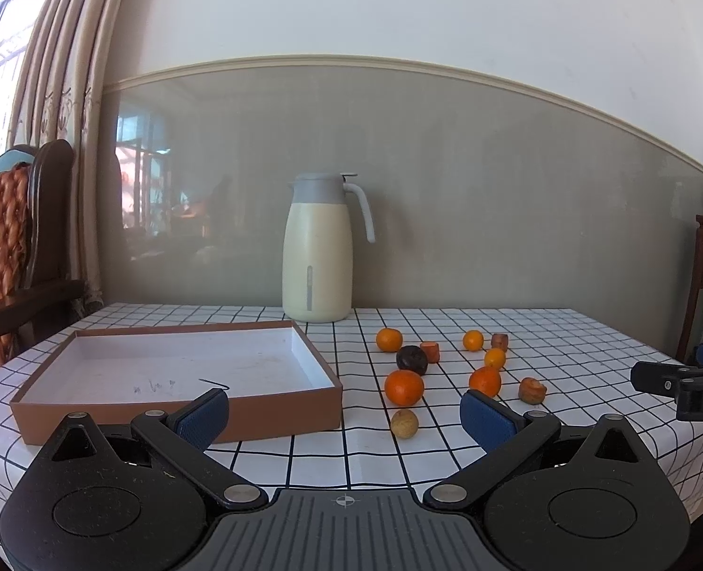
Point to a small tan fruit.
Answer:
(404, 423)

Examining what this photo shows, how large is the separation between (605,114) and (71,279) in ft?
4.851

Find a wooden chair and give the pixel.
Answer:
(12,265)

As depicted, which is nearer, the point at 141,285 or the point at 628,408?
the point at 628,408

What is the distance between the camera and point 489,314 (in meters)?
0.737

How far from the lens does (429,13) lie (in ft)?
2.215

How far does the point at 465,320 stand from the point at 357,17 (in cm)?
74.9

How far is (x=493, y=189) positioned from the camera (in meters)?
0.754

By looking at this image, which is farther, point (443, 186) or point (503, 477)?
point (443, 186)

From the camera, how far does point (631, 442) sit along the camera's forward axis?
0.064 m

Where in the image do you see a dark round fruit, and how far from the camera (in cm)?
(412,360), 43.5 cm

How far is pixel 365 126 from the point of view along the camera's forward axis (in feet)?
2.341

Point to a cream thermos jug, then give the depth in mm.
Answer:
[316, 250], 615 mm

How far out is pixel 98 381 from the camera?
345 millimetres

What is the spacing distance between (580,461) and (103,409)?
32.3 cm

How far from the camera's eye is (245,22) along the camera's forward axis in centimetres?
65.5

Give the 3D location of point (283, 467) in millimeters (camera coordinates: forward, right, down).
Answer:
(257, -55, 148)

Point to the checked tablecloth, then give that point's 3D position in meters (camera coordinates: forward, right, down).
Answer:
[582, 349], at (0.517, 0.406, 0.107)

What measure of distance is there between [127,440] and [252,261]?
2.297ft

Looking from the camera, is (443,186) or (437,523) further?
(443,186)

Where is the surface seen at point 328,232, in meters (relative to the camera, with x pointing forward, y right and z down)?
(0.618, -0.041, -0.094)

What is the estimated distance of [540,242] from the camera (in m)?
0.785
